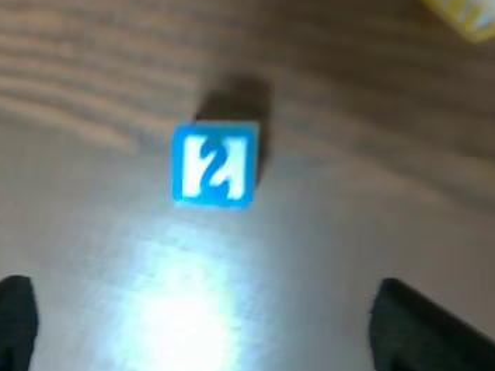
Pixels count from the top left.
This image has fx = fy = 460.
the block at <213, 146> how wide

Roughly 0.030 m.

